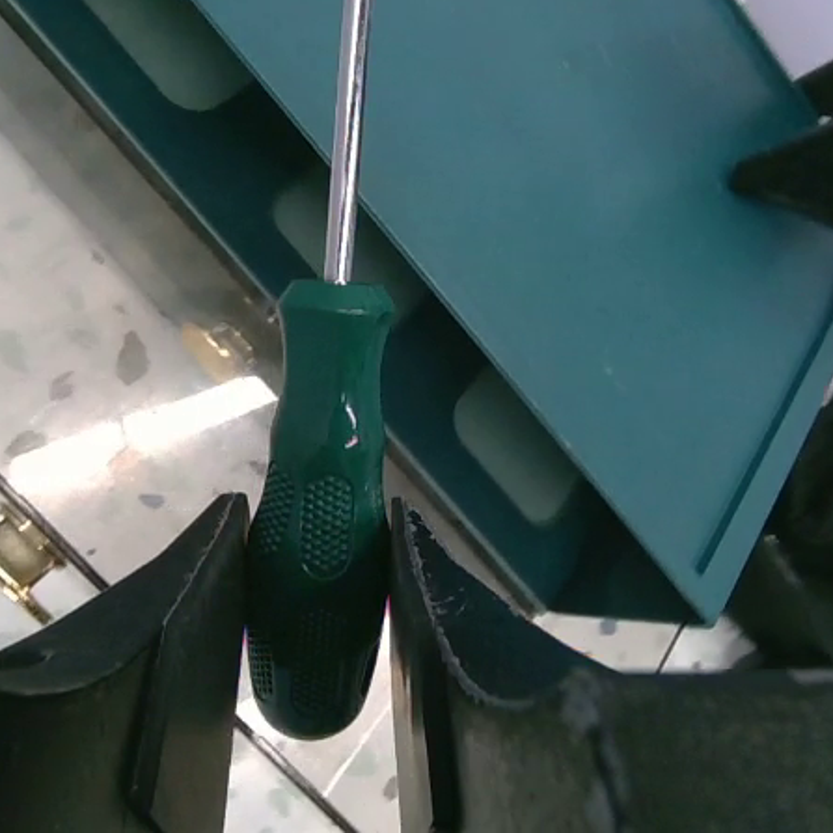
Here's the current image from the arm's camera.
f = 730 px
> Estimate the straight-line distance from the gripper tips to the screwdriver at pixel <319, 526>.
Roughly 2.8 centimetres.
